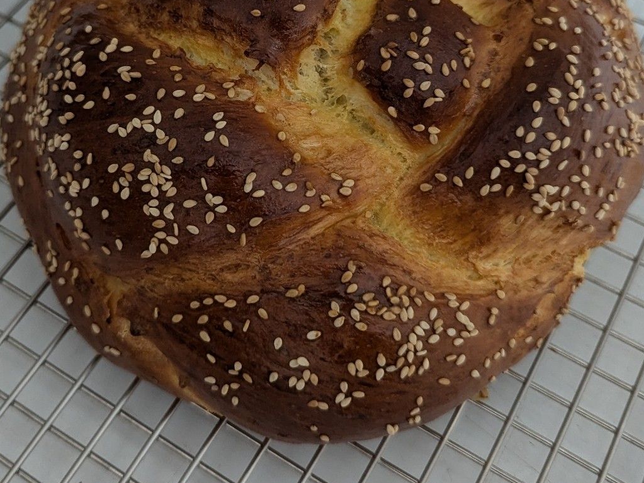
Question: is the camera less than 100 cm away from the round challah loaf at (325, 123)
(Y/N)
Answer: Y.

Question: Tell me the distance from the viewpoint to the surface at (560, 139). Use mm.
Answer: 424 mm.

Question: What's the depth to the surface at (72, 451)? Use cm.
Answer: 44.9 cm.

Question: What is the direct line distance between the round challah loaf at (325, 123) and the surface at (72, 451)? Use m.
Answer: 0.146 m.

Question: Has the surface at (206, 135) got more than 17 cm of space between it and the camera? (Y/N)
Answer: Y.

